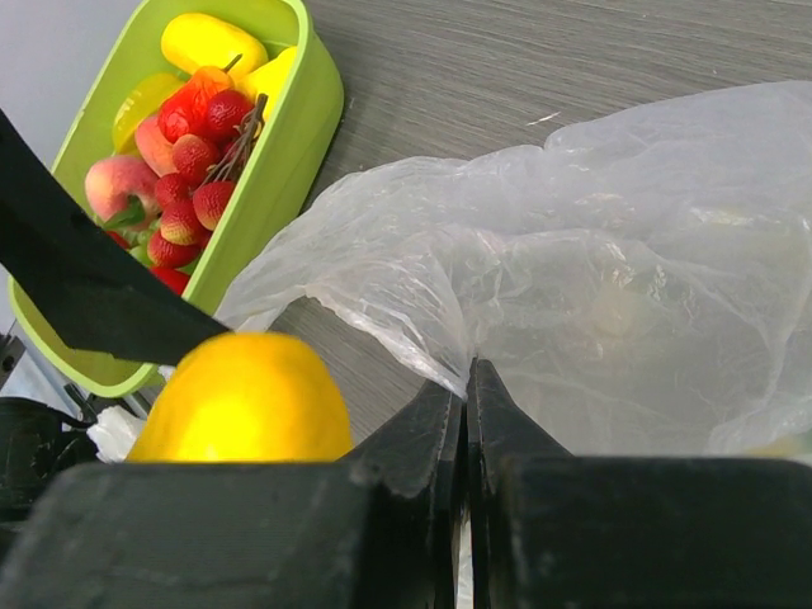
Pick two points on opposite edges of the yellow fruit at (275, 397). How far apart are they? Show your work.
Real size ≈ 5.5 cm
Opposite edges: (159, 397), (340, 397)
Apparent size = 340 - 159 = 181 px
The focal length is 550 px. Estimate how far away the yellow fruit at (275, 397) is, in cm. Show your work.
Distance from the camera = focal length * real size / apparent size = 550 * 5.5 / 181 = 16.7 cm
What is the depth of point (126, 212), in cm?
51.7
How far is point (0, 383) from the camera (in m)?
0.192
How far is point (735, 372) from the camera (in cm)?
24.7
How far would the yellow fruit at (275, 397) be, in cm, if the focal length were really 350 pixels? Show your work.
Distance from the camera = focal length * real size / apparent size = 350 * 5.5 / 181 = 10.6 cm
